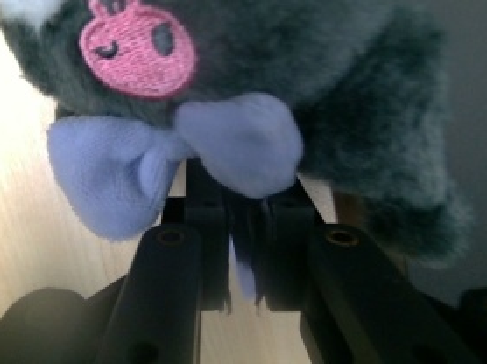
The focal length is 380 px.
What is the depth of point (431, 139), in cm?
6.3
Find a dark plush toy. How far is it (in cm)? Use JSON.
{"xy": [242, 55], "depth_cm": 5.8}
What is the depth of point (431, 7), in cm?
9.0
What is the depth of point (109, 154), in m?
0.071
